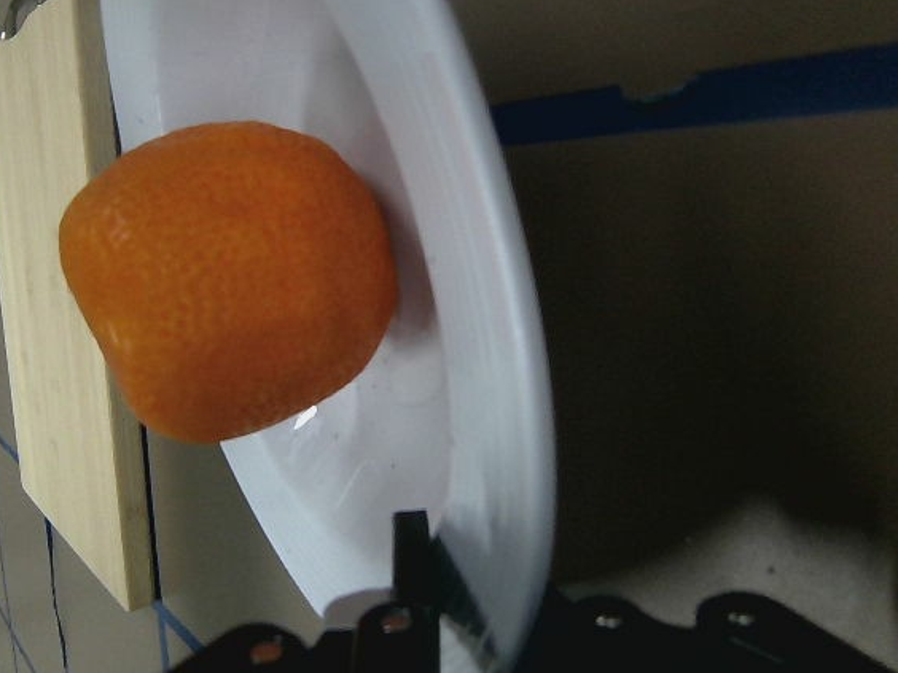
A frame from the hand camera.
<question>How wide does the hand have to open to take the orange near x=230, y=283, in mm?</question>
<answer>69 millimetres.</answer>
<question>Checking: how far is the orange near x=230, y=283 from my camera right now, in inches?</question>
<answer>6.0 inches.</answer>
